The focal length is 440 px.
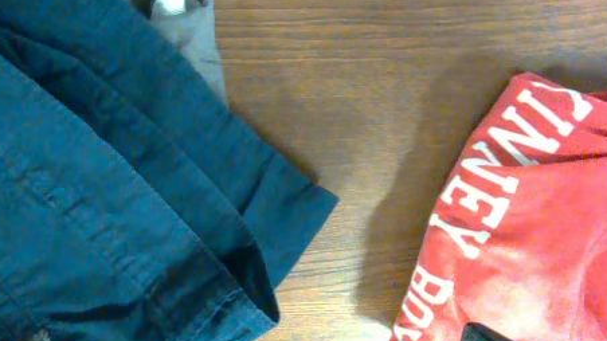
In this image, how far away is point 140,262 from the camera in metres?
0.21

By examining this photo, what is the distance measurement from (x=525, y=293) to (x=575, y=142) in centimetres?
9.5

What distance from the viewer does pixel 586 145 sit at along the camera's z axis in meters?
0.27

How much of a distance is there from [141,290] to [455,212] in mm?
200

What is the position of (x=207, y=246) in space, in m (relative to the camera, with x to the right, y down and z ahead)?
(-0.054, 0.043, 0.240)

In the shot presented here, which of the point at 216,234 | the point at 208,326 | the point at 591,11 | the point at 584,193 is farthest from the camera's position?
the point at 591,11

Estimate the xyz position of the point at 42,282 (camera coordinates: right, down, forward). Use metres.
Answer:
(-0.131, 0.056, 0.203)

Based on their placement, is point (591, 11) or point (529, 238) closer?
point (529, 238)

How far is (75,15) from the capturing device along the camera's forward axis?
0.688 feet

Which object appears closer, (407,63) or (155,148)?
(155,148)

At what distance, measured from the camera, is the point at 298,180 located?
283mm

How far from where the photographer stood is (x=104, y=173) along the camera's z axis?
0.645 feet

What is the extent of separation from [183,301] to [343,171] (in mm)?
149

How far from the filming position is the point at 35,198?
0.19 m

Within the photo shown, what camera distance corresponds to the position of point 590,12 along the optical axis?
0.32m

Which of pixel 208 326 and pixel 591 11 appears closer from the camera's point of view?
pixel 208 326

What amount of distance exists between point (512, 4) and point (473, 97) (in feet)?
0.21

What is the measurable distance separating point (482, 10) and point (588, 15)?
0.07 m

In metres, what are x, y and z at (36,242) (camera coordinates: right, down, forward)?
(-0.128, 0.034, 0.196)

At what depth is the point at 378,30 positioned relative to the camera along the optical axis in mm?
299

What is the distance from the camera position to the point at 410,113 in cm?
31.2

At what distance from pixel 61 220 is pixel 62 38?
91mm

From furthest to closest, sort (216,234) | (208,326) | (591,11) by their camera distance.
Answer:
(591,11)
(216,234)
(208,326)
